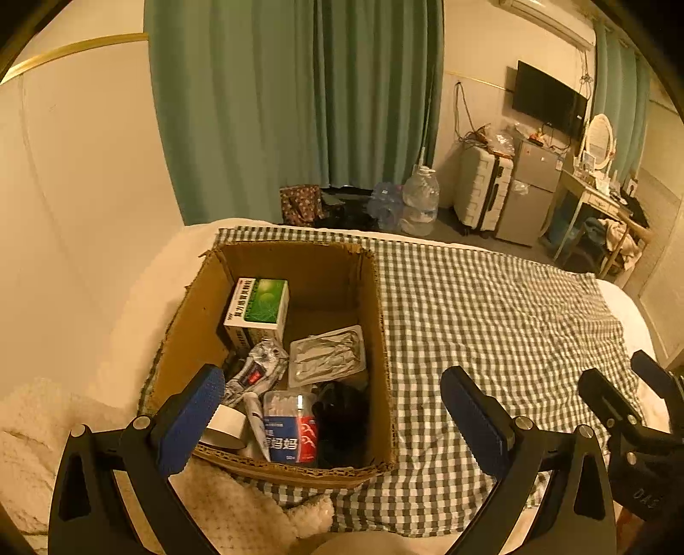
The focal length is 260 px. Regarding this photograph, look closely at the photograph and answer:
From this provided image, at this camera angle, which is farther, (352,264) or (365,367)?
(352,264)

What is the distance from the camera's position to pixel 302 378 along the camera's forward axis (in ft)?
0.946

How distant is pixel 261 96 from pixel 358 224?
95.9cm

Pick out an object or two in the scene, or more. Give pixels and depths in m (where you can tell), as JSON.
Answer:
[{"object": "cotton-swab tub", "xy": [290, 427], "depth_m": 0.234}, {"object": "cardboard box", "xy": [376, 324], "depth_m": 0.271}, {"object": "crumpled foil pouch", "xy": [256, 371], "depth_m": 0.294}, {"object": "white tape roll", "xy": [224, 427]}, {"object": "clear blister tray", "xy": [327, 355]}, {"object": "small white tube", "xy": [256, 420], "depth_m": 0.235}]

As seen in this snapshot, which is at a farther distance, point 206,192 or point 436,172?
point 436,172

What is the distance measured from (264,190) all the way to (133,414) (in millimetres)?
1091

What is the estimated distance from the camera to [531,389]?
0.324m

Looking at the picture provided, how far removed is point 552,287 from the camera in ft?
1.560

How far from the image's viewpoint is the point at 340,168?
1.981m

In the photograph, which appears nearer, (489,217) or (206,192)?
(206,192)

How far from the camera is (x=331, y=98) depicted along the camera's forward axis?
61.67 inches

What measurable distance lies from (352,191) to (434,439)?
211.4cm

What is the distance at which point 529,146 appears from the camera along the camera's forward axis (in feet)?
3.674

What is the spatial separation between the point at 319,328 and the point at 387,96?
1.901m

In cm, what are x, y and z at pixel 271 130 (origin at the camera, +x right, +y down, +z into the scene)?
(-30.4, -81.4, 112.1)

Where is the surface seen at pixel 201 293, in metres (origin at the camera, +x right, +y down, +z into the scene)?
(-0.173, 0.002, 0.318)

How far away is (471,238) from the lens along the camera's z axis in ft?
5.395

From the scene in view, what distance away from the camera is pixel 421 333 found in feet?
1.370
